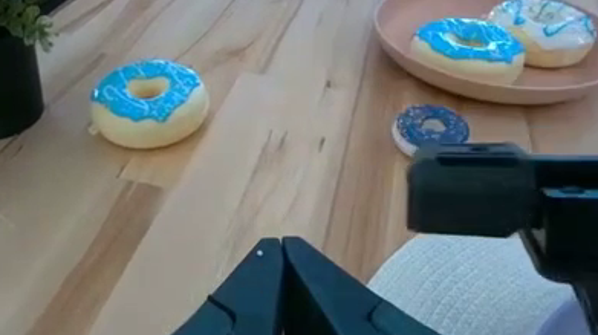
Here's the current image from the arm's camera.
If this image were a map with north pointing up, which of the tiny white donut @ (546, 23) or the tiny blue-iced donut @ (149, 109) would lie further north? the tiny white donut
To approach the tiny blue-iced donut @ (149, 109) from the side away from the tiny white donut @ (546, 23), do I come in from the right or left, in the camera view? left
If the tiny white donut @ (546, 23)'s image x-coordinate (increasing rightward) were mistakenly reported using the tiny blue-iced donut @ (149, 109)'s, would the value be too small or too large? too small
